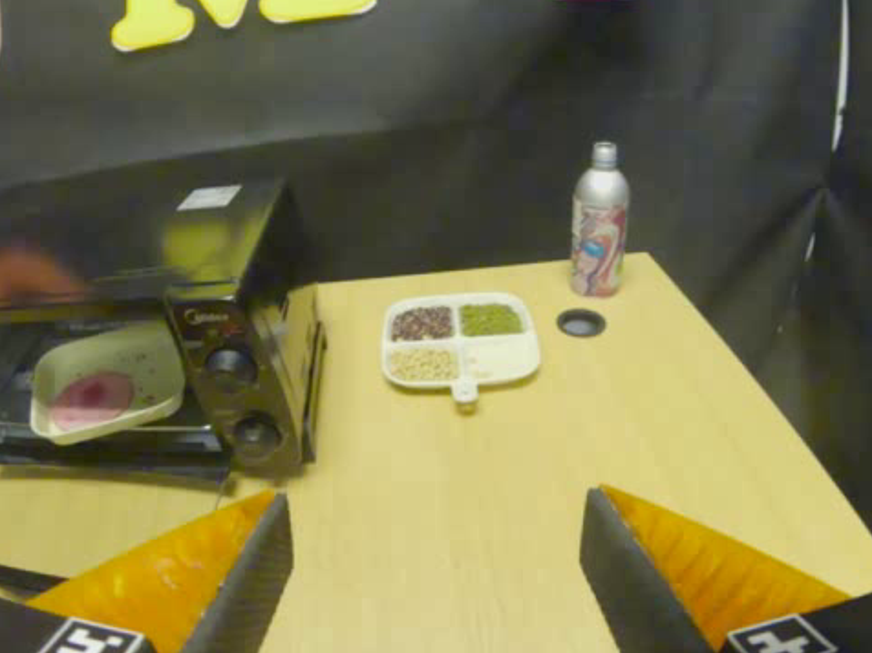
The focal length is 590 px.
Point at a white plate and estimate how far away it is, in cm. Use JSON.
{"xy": [498, 359], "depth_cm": 56.1}
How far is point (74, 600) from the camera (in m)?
0.08
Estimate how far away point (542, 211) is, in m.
0.79
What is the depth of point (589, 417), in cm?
48.7
